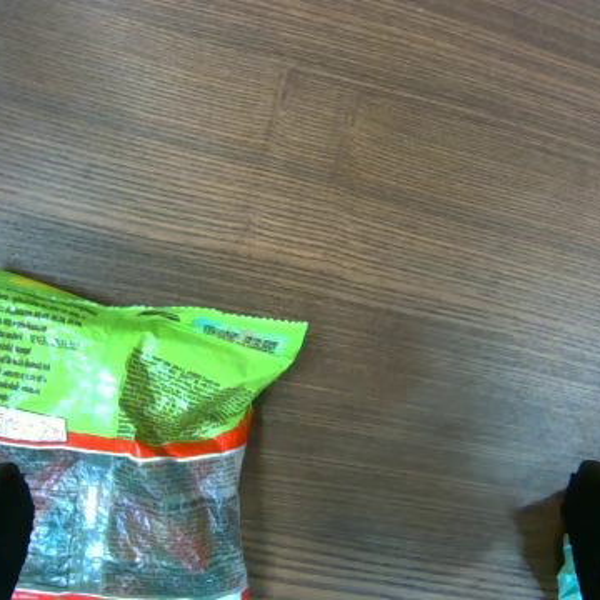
how far the packet seen at (105, 390) from gripper fingers
Give it in cm. No need to be exact. about 14 centimetres
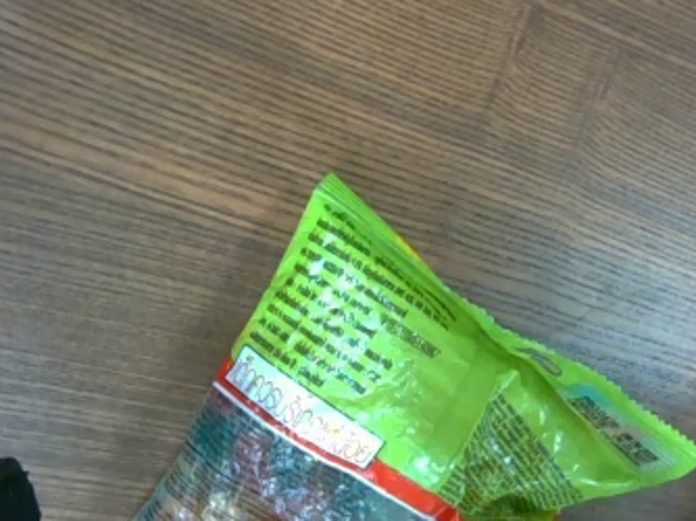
how far the green packet seen at (403, 434) from gripper fingers
Give it in cm. No need to be exact. about 10 centimetres
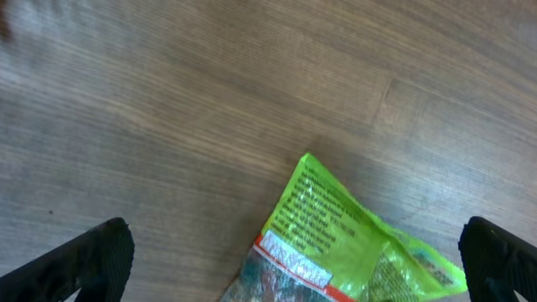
how far the green packet seen at (340, 254) from gripper fingers
Give it in cm. No need to be exact. about 13 centimetres
